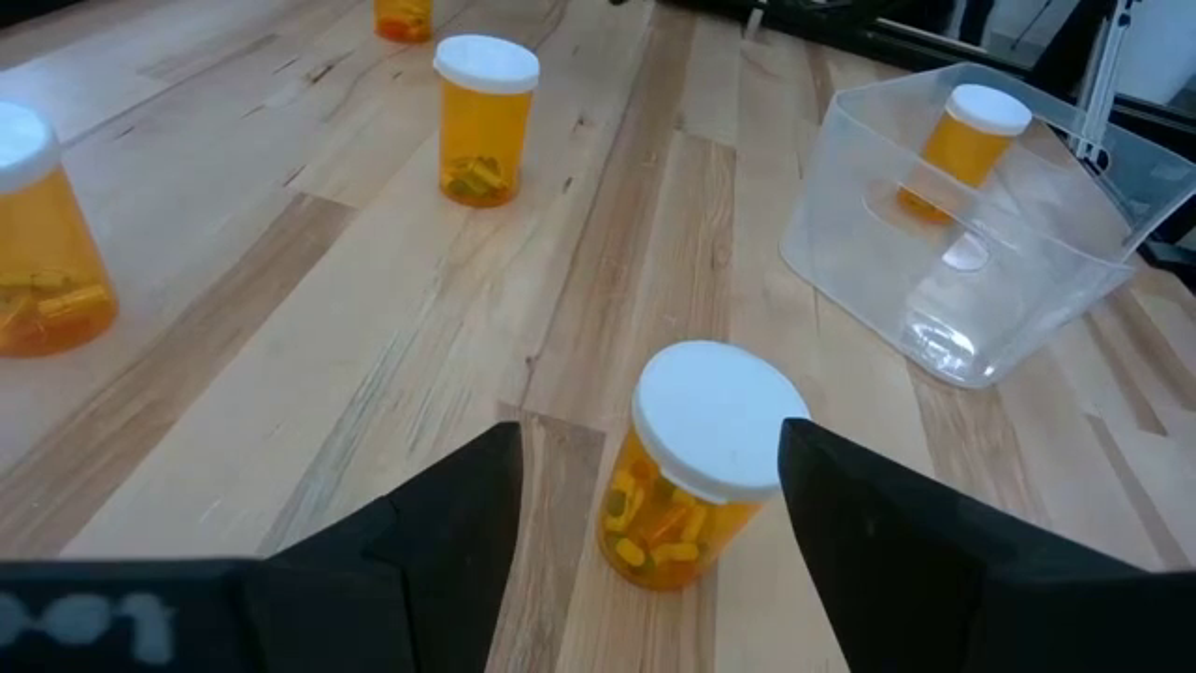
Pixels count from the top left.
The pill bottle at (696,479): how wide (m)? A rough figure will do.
I'd put it at 0.04 meters.
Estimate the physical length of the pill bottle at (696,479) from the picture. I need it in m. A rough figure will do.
Maybe 0.08 meters.
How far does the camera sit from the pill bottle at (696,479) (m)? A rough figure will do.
The depth is 0.14 meters.
